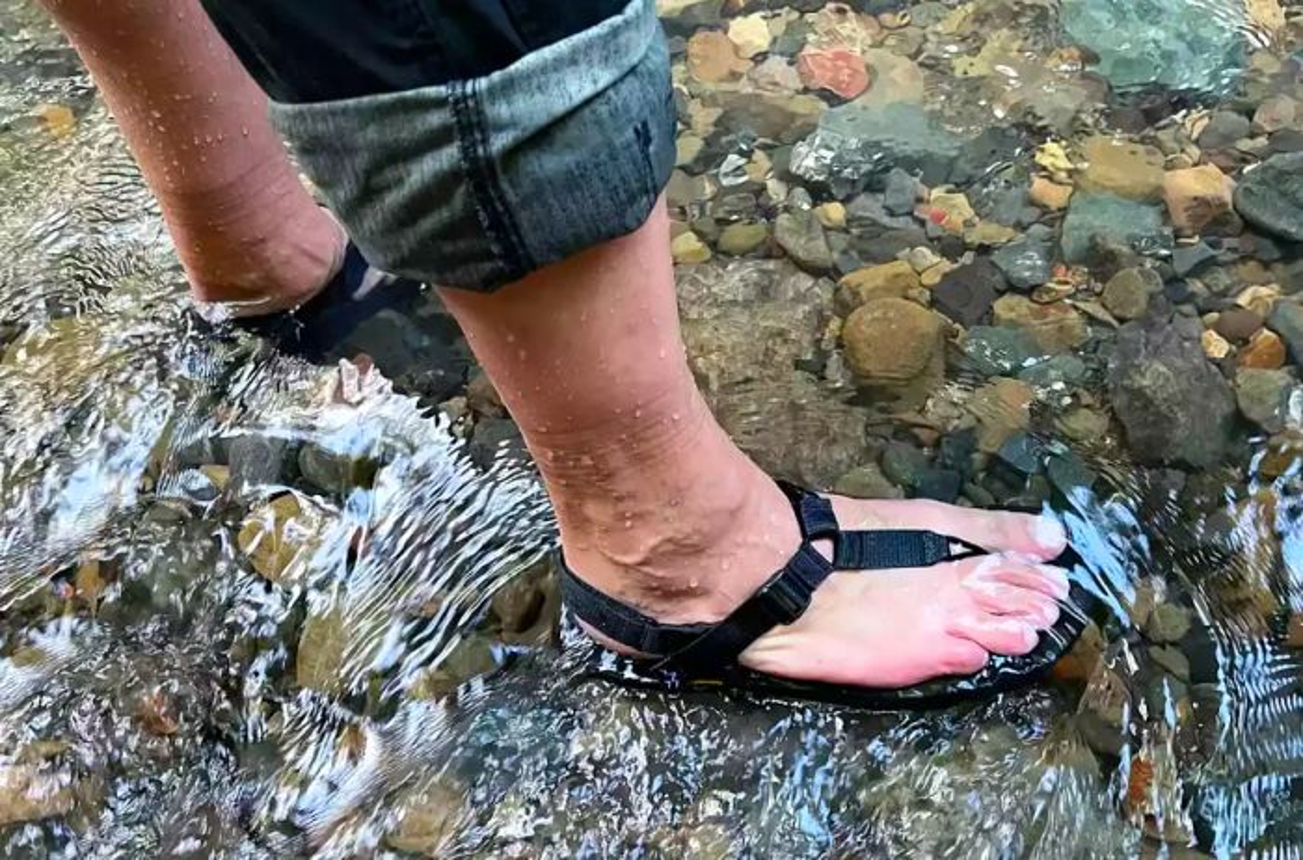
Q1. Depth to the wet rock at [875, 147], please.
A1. 112.5 cm

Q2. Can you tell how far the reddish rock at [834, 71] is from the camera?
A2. 118.6 cm

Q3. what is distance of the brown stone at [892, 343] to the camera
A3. 99.6 cm

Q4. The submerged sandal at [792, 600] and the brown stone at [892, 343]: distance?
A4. 20.4 cm

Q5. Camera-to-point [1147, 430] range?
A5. 93.7 cm

